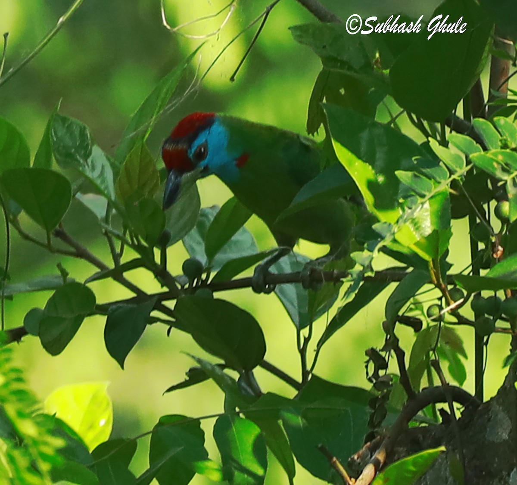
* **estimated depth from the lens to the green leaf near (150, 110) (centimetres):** 48.8
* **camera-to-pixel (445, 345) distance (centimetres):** 55.1
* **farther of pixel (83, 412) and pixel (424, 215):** pixel (83, 412)
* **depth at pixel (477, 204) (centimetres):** 45.1
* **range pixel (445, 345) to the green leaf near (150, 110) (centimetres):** 20.5
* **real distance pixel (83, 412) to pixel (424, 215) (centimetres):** 22.1
